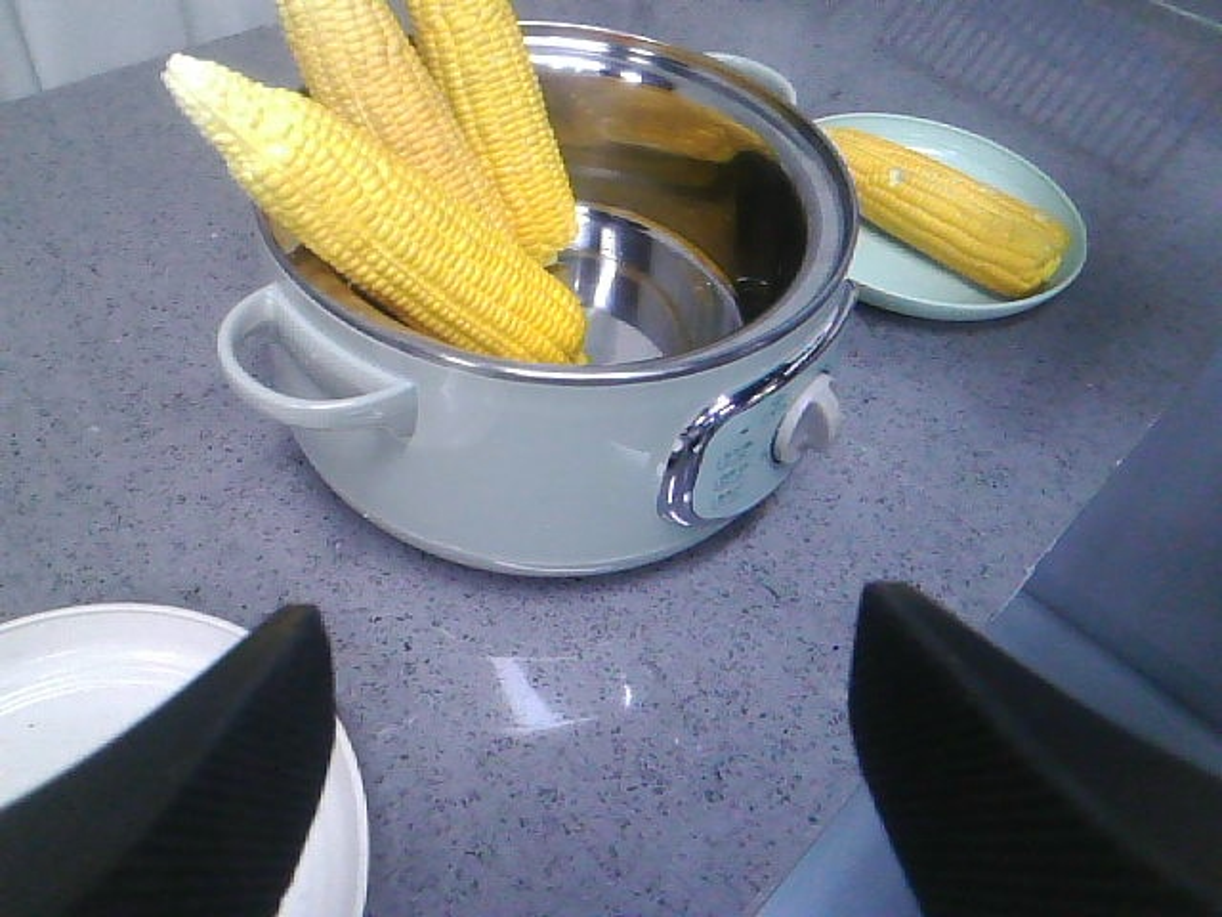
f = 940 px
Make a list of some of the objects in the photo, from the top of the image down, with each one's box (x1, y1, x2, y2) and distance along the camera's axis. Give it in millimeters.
- yellow corn cob: [407, 0, 577, 264]; 398 mm
- yellow corn cob: [277, 0, 510, 227]; 366 mm
- light gray cooking pot: [220, 23, 857, 575]; 464 mm
- yellow corn cob: [162, 53, 584, 363]; 325 mm
- white plate: [815, 113, 1086, 321]; 558 mm
- yellow corn cob: [827, 128, 1069, 298]; 534 mm
- white plate: [0, 604, 369, 917]; 350 mm

